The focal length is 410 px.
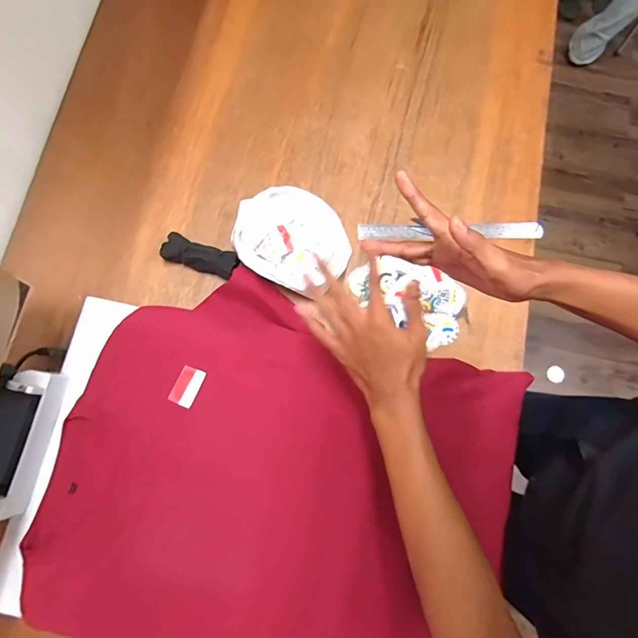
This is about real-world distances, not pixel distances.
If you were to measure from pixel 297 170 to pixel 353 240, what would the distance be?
167mm

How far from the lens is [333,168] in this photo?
74.6 centimetres

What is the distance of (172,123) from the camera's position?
749 millimetres

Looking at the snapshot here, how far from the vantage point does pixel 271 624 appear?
508 mm

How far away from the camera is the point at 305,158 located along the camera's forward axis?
745 millimetres

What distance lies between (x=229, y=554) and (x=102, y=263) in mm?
509

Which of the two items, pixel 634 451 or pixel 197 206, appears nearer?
pixel 634 451

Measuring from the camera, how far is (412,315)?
43.6 centimetres

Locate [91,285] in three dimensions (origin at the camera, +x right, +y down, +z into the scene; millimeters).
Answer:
(-389, -58, 694)

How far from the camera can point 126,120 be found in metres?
0.76

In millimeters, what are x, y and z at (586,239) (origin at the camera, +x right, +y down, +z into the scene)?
(1053, -312, 1596)

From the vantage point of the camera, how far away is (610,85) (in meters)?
1.71

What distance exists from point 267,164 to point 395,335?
0.46 m

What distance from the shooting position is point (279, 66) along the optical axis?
76.1 centimetres

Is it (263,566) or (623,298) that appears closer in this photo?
(623,298)

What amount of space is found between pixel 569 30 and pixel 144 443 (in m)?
2.38

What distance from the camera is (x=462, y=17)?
814 millimetres

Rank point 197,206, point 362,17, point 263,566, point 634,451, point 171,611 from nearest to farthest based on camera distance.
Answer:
1. point 634,451
2. point 171,611
3. point 263,566
4. point 197,206
5. point 362,17

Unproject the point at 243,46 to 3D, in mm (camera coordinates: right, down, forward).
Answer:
(-141, -508, 757)

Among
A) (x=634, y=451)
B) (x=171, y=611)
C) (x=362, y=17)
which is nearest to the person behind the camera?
(x=634, y=451)

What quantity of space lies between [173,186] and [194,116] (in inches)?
5.54

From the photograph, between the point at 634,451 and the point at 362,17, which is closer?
the point at 634,451

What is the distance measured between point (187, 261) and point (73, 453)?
329 mm
